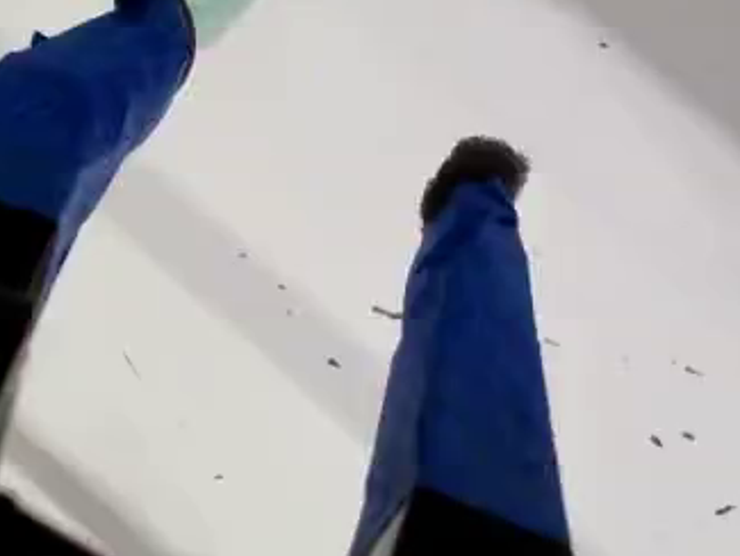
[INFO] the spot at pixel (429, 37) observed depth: 232 millimetres
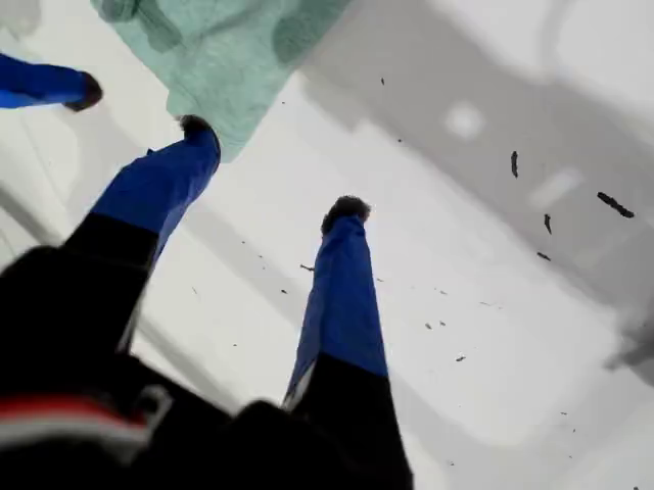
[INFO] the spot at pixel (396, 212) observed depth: 235 millimetres
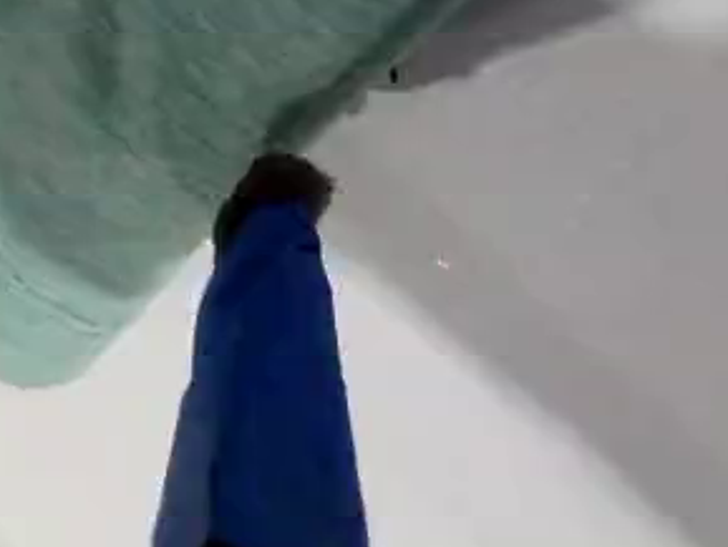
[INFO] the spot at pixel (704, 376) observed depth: 151 millimetres
